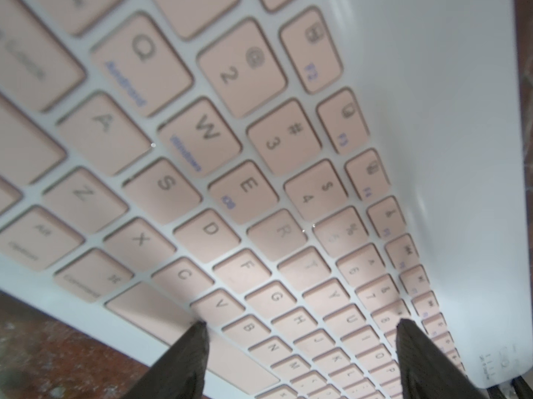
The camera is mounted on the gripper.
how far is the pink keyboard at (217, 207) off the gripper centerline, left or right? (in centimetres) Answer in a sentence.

Measured sideways from the fingers, the position of the pink keyboard at (217, 207) is 2.3 centimetres left.

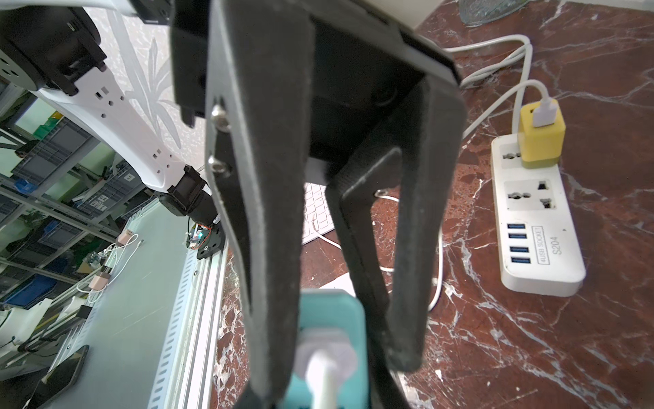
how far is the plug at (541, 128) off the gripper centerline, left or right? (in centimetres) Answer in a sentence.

Measured sideways from the fingers, the position of the plug at (541, 128) is 19.3 centimetres right.

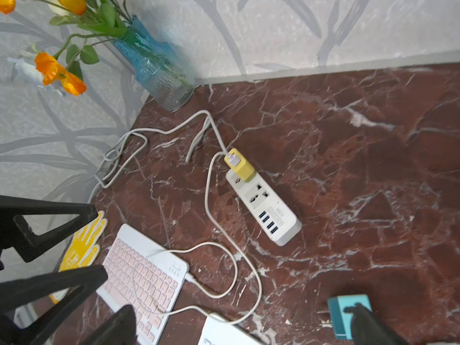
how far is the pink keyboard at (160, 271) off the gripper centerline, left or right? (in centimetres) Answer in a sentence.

Measured sideways from the fingers, the position of the pink keyboard at (160, 271) is 16.2 centimetres left.

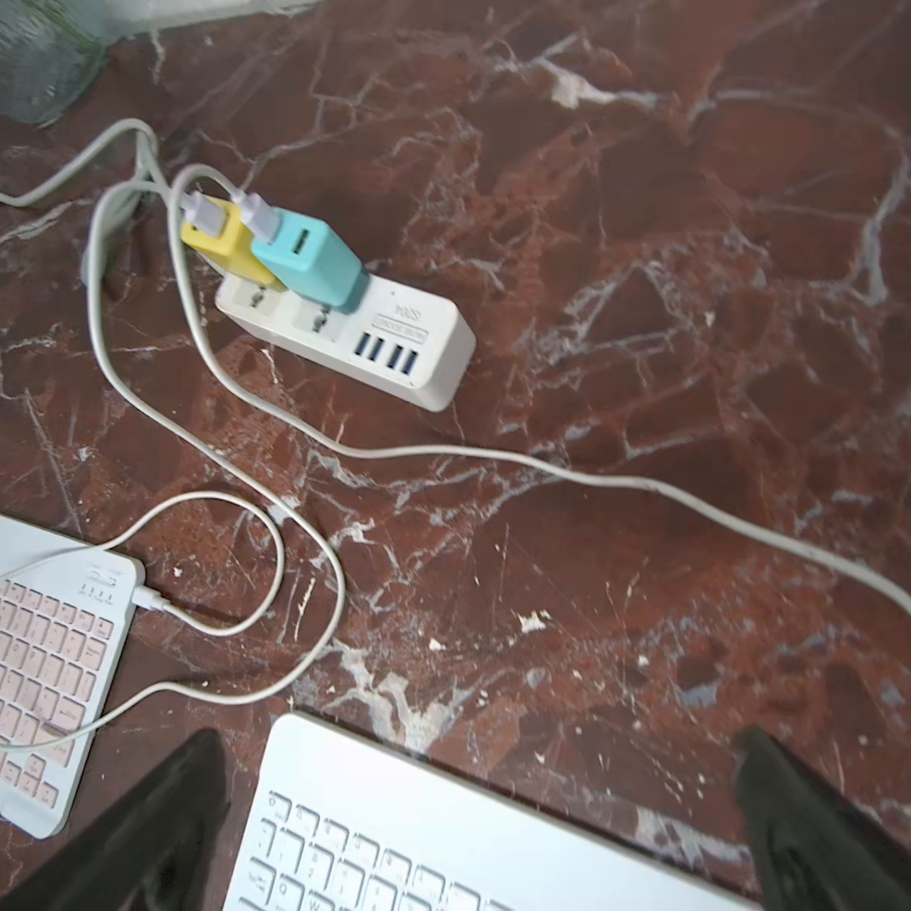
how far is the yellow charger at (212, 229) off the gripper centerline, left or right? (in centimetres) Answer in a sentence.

Measured sideways from the fingers, the position of the yellow charger at (212, 229) is 13.4 centimetres left.

